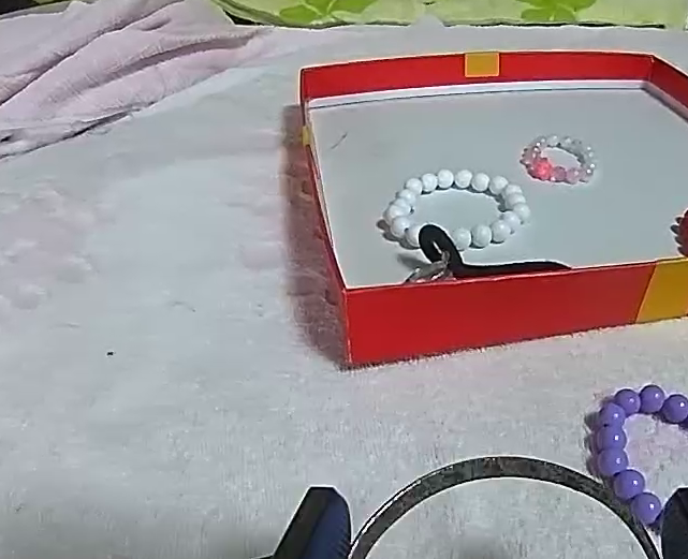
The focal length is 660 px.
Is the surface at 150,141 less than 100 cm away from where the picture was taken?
Yes
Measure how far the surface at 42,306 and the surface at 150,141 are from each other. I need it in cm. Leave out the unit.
19
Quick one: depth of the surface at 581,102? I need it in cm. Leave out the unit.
42
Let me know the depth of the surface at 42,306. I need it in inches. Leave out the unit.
11
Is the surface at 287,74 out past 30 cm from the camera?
Yes
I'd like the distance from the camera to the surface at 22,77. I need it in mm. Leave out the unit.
513
